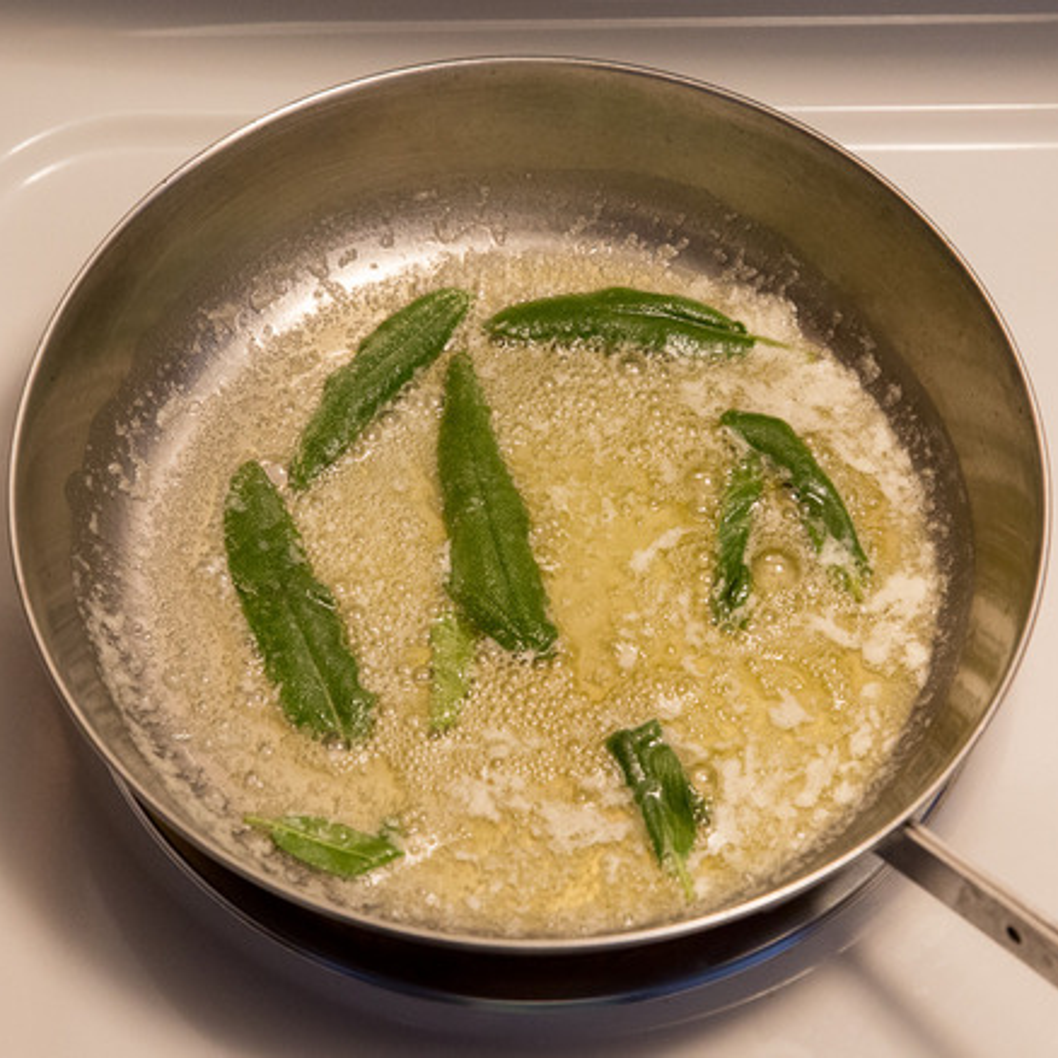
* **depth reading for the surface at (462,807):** 516 millimetres
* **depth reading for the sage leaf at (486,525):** 545 millimetres
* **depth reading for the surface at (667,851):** 508 millimetres
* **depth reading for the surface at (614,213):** 596 millimetres
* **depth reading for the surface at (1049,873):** 521 millimetres
